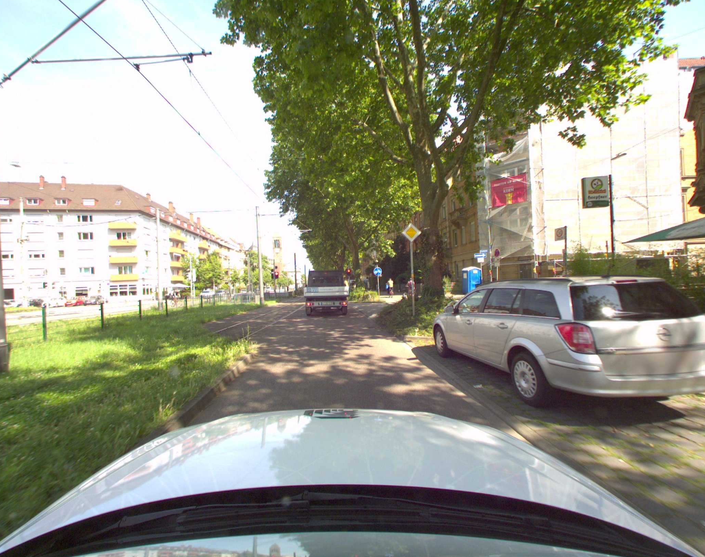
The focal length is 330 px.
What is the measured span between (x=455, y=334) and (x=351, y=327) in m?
5.89

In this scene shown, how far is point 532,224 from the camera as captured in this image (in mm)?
26401

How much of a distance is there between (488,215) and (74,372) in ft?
91.6

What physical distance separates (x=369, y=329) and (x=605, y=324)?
25.2 ft

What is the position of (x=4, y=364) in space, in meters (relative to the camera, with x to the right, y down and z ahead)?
(-6.40, 1.55, 5.58)

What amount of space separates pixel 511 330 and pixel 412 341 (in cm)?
414

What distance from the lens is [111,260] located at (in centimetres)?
5164

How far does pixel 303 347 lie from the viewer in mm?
7959

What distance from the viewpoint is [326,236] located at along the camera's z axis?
3568cm

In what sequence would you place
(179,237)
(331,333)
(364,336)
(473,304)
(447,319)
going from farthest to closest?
(179,237)
(331,333)
(364,336)
(447,319)
(473,304)

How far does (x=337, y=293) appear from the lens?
15.1 m

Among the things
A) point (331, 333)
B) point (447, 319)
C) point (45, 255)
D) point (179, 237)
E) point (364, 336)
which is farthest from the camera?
point (179, 237)

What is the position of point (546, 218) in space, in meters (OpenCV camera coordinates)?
(14.29, -4.41, 25.95)

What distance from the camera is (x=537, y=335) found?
12.8ft

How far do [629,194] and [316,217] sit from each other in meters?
24.1

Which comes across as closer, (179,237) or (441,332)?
(441,332)

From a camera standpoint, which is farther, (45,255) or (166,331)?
(45,255)

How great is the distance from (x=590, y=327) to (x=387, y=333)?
675 cm

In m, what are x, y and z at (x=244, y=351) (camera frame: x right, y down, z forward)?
(-2.30, 1.52, 6.84)

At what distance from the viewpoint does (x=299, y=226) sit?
31.0m

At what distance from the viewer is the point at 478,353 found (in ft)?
17.3

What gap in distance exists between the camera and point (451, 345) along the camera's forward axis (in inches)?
248
